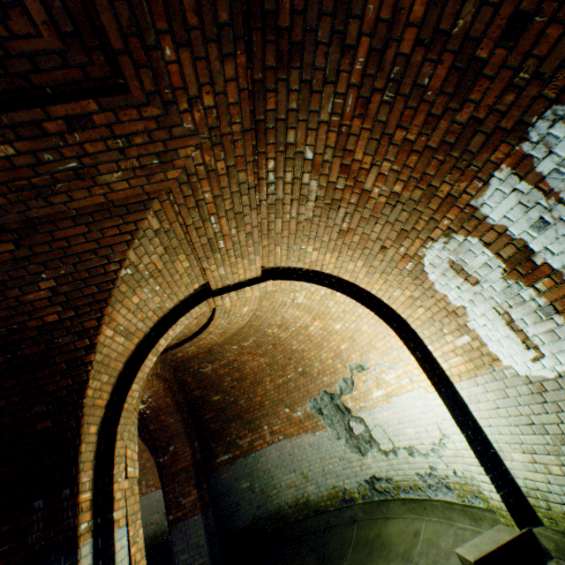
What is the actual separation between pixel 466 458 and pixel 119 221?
4.96 m

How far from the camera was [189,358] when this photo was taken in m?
6.90

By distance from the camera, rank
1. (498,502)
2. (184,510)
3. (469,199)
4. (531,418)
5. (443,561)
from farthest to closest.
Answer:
1. (184,510)
2. (443,561)
3. (498,502)
4. (531,418)
5. (469,199)

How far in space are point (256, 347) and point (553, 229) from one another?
5975 millimetres

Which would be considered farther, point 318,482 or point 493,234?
point 318,482

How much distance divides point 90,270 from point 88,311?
48cm

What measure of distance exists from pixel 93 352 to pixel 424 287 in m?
3.98

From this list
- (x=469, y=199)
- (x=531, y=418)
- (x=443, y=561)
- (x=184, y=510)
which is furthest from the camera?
(x=184, y=510)

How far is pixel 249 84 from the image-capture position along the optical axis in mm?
2184

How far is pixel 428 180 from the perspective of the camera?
2.56 m

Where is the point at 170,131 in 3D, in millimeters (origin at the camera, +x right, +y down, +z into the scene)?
(-859, -1157, 2172)

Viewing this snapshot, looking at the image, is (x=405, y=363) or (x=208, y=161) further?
(x=405, y=363)

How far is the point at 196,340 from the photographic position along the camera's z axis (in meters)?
5.89

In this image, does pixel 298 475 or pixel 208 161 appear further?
pixel 298 475

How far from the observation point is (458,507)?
13.7 feet

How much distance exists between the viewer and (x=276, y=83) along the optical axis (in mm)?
2205

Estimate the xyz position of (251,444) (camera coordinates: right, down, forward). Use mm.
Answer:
(-819, 4234, 7383)

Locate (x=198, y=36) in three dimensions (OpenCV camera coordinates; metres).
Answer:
(-0.52, -1.52, 1.75)

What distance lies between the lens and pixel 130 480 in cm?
356

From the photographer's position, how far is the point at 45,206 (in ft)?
7.61

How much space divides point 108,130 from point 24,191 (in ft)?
2.76

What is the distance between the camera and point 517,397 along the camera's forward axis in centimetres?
288

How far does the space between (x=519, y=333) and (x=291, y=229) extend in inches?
104
